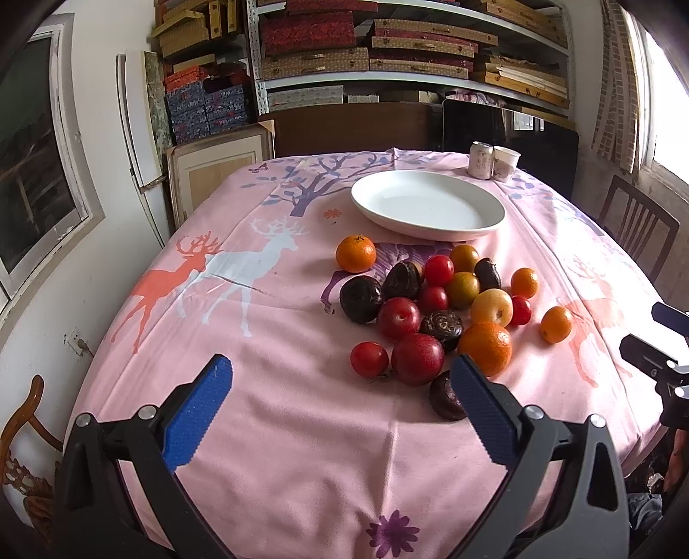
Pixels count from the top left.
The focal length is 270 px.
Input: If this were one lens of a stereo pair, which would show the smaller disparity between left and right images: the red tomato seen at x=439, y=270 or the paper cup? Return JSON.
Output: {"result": "the paper cup"}
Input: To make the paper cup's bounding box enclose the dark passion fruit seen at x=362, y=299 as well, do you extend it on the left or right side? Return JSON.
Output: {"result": "left"}
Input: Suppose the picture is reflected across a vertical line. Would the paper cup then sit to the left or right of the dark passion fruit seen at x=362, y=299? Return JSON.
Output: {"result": "left"}
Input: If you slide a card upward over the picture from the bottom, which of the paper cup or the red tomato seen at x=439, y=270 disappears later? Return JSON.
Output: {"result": "the paper cup"}
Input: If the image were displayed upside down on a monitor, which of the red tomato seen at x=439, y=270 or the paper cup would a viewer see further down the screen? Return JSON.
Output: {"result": "the paper cup"}
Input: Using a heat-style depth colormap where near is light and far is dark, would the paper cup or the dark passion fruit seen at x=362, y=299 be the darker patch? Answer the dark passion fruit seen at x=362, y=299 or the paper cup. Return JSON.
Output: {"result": "the paper cup"}
